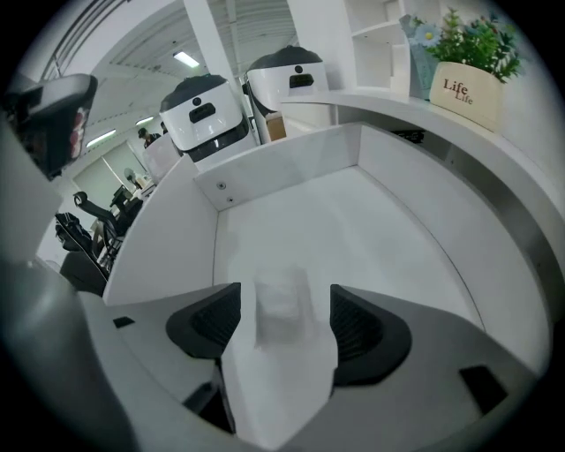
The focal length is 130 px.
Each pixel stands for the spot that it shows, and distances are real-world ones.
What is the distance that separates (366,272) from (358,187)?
13.5 centimetres

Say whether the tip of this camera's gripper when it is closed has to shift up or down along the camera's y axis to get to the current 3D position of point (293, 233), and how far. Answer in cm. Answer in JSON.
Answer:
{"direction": "up", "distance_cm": 3.9}

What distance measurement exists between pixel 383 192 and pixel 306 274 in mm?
171

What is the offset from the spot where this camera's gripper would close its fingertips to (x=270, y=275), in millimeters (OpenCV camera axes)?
(-8, 9, 44)

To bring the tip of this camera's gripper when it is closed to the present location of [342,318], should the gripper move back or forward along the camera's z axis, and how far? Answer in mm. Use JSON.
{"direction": "back", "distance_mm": 39}

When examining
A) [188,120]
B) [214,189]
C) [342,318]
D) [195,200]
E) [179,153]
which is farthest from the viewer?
[179,153]

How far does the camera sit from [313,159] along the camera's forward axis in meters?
0.210

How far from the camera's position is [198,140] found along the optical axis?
69.7cm

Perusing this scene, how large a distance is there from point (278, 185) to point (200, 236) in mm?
151

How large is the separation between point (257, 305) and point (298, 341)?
0.057 m

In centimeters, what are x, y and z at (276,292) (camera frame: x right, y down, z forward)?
(-0.7, 7.7, 13.7)

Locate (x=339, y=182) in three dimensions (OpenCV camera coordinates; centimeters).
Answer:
(9.6, -6.9, 21.3)

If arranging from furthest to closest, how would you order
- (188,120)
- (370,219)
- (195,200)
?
(188,120) > (195,200) > (370,219)

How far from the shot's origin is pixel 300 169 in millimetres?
218

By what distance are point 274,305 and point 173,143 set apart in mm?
1181

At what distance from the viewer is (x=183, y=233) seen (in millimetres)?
142

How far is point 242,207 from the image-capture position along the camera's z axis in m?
0.235

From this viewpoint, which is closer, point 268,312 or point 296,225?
point 268,312

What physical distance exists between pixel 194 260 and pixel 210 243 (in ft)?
0.155

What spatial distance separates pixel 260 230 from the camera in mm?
194

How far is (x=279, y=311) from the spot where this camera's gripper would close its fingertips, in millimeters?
43

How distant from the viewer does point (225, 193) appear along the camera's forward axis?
0.729ft

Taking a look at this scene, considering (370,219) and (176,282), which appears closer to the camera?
(176,282)

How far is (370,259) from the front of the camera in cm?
12.9

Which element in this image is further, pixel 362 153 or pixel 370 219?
pixel 362 153

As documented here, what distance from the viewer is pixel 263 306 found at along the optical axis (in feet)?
0.428

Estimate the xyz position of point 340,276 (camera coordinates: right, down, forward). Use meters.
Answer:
(0.060, 0.057, 0.129)
